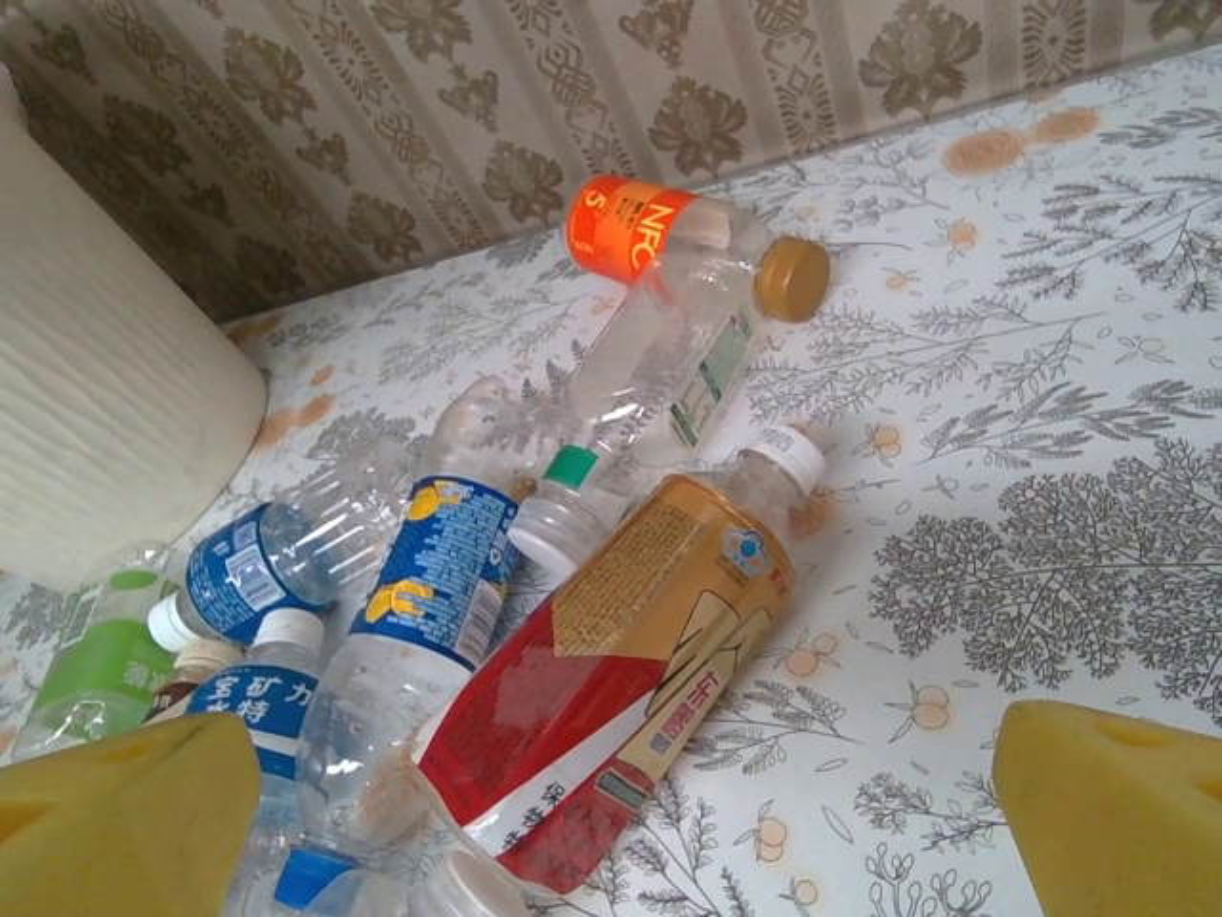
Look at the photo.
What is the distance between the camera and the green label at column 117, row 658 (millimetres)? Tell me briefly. Somewhere near 374 millimetres.
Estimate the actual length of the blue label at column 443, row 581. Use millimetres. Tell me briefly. Probably 72 millimetres.
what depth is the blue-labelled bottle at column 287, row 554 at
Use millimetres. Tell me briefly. It's about 362 millimetres away.
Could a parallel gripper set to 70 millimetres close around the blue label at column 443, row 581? yes
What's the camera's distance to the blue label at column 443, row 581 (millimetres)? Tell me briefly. 307 millimetres, roughly.
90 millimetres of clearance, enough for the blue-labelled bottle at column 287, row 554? yes
